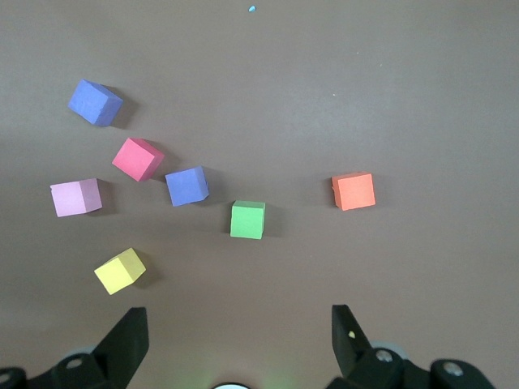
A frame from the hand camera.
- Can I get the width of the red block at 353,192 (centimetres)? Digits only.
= 6.9
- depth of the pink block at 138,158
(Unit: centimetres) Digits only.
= 58.1
